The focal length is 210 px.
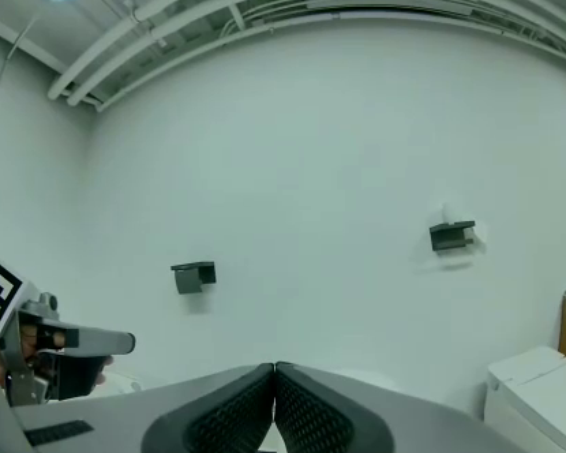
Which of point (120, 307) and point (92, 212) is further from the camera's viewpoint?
point (92, 212)

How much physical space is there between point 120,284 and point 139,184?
624mm

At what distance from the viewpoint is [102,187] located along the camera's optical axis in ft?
3.955

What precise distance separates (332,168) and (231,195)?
0.478 meters

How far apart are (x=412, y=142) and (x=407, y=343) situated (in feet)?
2.902

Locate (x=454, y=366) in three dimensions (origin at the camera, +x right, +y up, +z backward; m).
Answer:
(0.774, -0.584, -0.624)

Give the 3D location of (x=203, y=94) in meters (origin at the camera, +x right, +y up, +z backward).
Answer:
(-0.474, 0.824, -1.141)

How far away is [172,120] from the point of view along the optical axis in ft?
3.784

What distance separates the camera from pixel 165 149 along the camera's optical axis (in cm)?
111.7

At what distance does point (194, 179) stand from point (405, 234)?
1034 mm

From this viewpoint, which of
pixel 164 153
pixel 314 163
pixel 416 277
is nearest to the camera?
pixel 416 277

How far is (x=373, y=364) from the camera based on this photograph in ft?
2.310

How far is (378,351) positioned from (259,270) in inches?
24.21

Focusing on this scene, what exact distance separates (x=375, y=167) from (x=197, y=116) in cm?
101.2

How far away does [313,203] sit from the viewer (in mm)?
882

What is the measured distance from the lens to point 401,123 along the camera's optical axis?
34.54 inches

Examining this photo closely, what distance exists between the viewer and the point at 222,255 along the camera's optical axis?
0.918 meters

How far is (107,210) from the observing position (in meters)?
1.152

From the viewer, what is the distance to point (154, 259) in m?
0.994

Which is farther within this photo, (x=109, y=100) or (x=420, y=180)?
(x=109, y=100)

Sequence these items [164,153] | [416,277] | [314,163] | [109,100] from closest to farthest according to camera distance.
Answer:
[416,277], [314,163], [164,153], [109,100]

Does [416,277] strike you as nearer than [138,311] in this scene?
Yes

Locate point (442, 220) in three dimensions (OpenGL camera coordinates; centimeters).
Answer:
(67.9, 4.5, -76.3)
